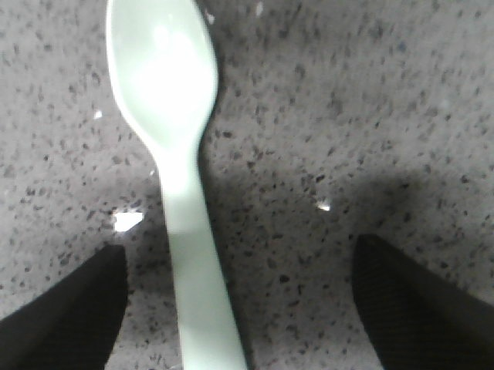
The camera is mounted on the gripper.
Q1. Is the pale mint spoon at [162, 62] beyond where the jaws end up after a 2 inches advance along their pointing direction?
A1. No

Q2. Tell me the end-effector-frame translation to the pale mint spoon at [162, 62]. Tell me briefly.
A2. Go 0.9 inches left, 2.3 inches up and 0.7 inches forward.

